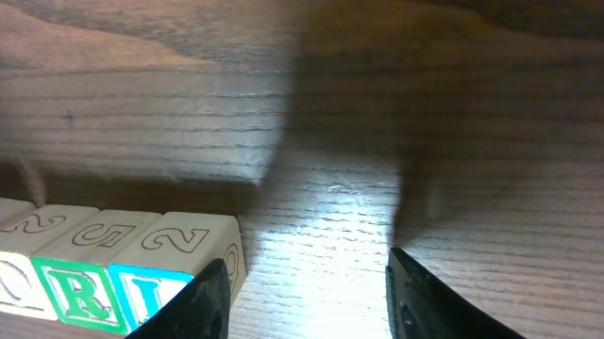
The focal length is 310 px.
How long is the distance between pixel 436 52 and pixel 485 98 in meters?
0.02

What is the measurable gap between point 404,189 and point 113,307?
0.328 ft

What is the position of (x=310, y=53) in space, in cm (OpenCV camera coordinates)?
(0.3, -3.1, 8.4)

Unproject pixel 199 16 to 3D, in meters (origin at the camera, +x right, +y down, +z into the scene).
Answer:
(-0.028, -0.043, 0.086)

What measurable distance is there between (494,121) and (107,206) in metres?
0.14

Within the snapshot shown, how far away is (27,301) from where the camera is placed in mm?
109

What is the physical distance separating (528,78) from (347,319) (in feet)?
0.33

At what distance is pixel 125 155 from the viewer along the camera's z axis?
0.364ft

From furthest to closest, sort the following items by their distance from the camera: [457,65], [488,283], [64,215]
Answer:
[64,215], [488,283], [457,65]

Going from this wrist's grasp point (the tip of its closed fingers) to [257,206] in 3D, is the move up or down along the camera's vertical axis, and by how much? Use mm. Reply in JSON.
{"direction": "up", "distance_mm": 21}

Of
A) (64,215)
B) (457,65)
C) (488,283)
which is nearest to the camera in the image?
(457,65)

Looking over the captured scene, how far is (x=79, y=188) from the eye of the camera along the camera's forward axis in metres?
0.12

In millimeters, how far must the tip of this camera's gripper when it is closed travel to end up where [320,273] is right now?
20

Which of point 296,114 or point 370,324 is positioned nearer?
point 296,114

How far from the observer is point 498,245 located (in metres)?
0.09

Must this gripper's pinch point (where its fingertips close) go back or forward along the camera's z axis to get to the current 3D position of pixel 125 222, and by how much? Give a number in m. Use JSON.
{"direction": "forward", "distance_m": 0.018}

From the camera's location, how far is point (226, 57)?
89mm

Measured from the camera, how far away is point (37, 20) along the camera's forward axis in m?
0.10

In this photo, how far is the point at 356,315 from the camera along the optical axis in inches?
4.60

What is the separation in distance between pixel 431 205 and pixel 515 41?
0.05 metres

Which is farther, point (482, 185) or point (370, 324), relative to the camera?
point (370, 324)

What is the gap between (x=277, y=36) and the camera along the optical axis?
84 mm

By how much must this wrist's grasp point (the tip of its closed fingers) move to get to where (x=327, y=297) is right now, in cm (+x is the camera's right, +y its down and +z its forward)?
(1.1, 1.4, 2.1)

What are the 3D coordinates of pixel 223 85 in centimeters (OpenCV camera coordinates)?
(-2.3, -2.5, 9.3)

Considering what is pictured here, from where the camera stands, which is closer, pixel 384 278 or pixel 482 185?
pixel 482 185

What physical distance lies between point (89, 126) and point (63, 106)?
1.1cm

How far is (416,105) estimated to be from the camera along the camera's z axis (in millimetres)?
83
